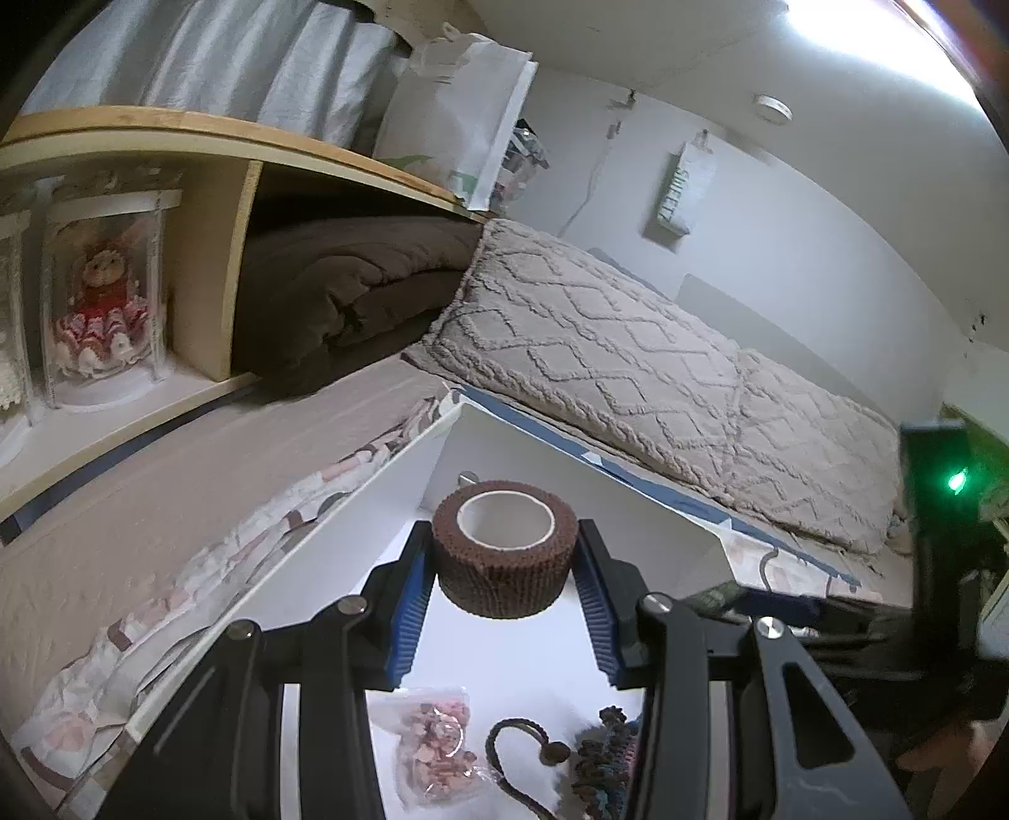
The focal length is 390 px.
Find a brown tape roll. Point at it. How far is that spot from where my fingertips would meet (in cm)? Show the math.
Where the fingertips would meet: pixel (499, 533), depth: about 13.1 cm
Brown tape roll: pixel (502, 536), depth: about 11.7 cm
Ahead = object depth - fingertip depth = 11.7 - 13.1 = -1.4 cm
Right of the fingertips: about 0.1 cm
Down from the fingertips: about -0.3 cm
Distance = sqrt(ahead^2 + right^2 + down^2) = sqrt((-1.4)^2 + 0.1^2 + (-0.3)^2) = 1.4 cm
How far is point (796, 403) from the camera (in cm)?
73.5
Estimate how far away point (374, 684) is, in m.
0.065
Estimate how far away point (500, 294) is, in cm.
68.9
